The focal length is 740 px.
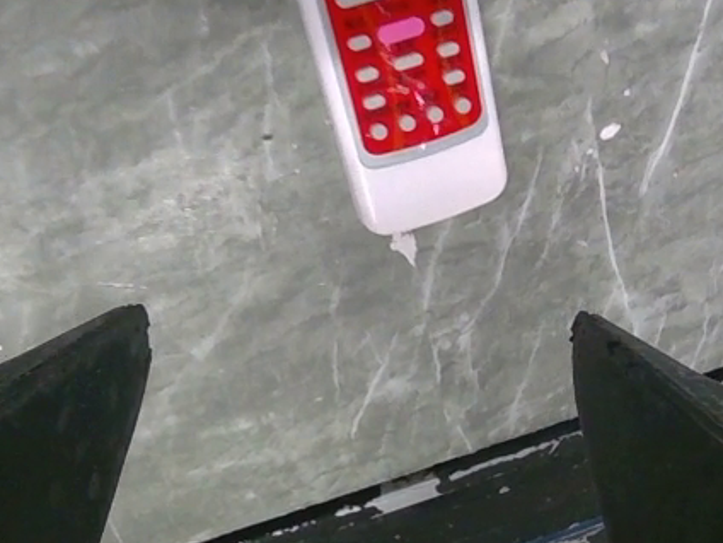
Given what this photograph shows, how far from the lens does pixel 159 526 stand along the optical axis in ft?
1.028

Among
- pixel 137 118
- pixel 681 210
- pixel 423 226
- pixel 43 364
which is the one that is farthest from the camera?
pixel 681 210

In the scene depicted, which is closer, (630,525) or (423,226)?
(630,525)

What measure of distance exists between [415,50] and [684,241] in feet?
0.506

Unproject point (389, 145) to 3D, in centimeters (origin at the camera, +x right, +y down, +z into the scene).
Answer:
(0.9, -4.1, 23.8)

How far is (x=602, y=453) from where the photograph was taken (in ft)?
0.420

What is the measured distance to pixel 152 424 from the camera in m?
0.289

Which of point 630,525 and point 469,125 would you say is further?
point 469,125

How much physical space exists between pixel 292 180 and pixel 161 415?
0.107m

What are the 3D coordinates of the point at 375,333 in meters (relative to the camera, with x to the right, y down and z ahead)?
(0.006, 0.024, 0.292)

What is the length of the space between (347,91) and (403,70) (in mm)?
19

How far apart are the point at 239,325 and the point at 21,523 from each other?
0.575 feet

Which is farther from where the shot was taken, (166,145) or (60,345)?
(166,145)

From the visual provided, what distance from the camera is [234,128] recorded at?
242 mm

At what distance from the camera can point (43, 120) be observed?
8.98 inches

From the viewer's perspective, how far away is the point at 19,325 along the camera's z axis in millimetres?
258

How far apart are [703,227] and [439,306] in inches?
4.64

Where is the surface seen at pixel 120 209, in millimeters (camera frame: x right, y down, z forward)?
(-80, -21, 246)

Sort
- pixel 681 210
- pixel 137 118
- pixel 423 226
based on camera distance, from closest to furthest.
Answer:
pixel 137 118, pixel 423 226, pixel 681 210

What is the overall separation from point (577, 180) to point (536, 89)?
0.137ft

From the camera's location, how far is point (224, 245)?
0.260m

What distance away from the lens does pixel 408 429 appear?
31.9cm

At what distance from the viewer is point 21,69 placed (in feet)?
0.721
